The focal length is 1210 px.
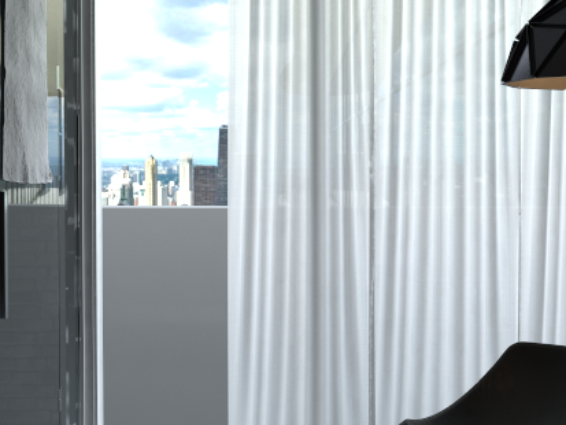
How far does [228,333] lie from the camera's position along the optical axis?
5.18 meters

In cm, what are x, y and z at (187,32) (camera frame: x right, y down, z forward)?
(-42, -79, 529)

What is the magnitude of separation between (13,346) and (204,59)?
5.37 ft

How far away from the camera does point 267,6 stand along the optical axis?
5117 millimetres

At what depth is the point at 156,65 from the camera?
5303mm

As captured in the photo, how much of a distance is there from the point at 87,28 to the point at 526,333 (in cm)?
229

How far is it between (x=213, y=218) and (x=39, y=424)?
3.98 feet

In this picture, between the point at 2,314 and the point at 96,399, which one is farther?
the point at 96,399

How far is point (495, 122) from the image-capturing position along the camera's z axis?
507cm

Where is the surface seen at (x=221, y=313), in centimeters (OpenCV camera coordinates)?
(-27, 44, 531)

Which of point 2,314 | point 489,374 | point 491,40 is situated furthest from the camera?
point 491,40

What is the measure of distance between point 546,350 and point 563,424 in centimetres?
29

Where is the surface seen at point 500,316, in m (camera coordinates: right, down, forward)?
(0.91, 0.43, 5.12)

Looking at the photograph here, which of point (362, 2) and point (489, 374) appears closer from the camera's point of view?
point (489, 374)

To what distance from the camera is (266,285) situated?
17.0 ft

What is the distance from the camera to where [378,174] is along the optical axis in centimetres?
512

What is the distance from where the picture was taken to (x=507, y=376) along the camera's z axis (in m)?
4.60

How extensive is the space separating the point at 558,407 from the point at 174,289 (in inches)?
68.9

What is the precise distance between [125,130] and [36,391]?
1.29 meters

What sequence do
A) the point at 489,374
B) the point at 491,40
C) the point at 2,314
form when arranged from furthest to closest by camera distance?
the point at 491,40 > the point at 489,374 > the point at 2,314

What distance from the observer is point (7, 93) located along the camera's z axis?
4.20 meters

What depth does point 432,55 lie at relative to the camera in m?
5.09
